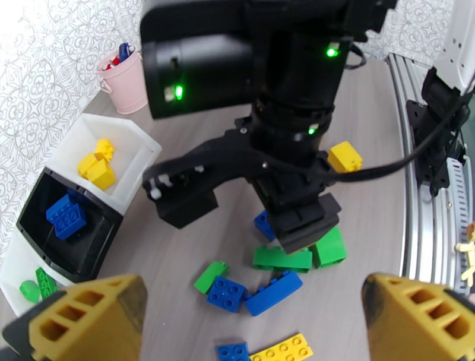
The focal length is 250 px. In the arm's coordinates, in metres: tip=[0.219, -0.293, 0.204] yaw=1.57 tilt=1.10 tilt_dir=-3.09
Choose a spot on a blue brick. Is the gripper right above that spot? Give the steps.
Blue brick: pixel (268, 296)
Spot straight below the gripper: (267, 314)
Offset right in the image ≈ 0.002 m
Offset up in the image ≈ 0.019 m
Image right, in the arm's axes = (cos(yaw), sin(yaw)) = (cos(1.57), sin(1.57)) = (0.001, 1.000)
Image up, in the arm's axes = (-sin(yaw), cos(yaw)) = (-1.000, 0.001)
Move = offset right · image right + offset up · image up = 0.002 · (0.001, 1.000) + 0.019 · (-1.000, 0.001) = (-0.019, 0.002) m
Goal = tip + move = (0.219, -0.293) + (-0.019, 0.002) = (0.200, -0.291) m
Length of the move = √((-0.019)² + 0.002²) = 0.019 m
Lined up (within 0.02 m)? 0.019 < 0.02, so yes
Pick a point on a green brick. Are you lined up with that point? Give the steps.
Green brick: pixel (218, 268)
Spot straight below the gripper: (267, 314)
Offset right in the image ≈ -0.051 m
Offset up in the image ≈ 0.051 m
Image right, in the arm's axes = (cos(yaw), sin(yaw)) = (cos(1.57), sin(1.57)) = (0.001, 1.000)
Image up, in the arm's axes = (-sin(yaw), cos(yaw)) = (-1.000, 0.001)
Move = offset right · image right + offset up · image up = -0.051 · (0.001, 1.000) + 0.051 · (-1.000, 0.001) = (-0.051, -0.051) m
Goal = tip + move = (0.219, -0.293) + (-0.051, -0.051) = (0.168, -0.344) m
Length of the move = √((-0.051)² + (-0.051)²) = 0.072 m
Lined up (within 0.02 m)? 0.072 ≥ 0.02, so no
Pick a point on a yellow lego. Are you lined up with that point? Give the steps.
Yellow lego: pixel (345, 160)
Spot straight below the gripper: (267, 314)
Offset right in the image ≈ 0.112 m
Offset up in the image ≈ 0.184 m
Image right, in the arm's axes = (cos(yaw), sin(yaw)) = (cos(1.57), sin(1.57)) = (0.001, 1.000)
Image up, in the arm's axes = (-sin(yaw), cos(yaw)) = (-1.000, 0.001)
Move = offset right · image right + offset up · image up = 0.112 · (0.001, 1.000) + 0.184 · (-1.000, 0.001) = (-0.184, 0.112) m
Goal = tip + move = (0.219, -0.293) + (-0.184, 0.112) = (0.035, -0.181) m
Length of the move = √((-0.184)² + 0.112²) = 0.215 m
Lined up (within 0.02 m)? 0.215 ≥ 0.02, so no
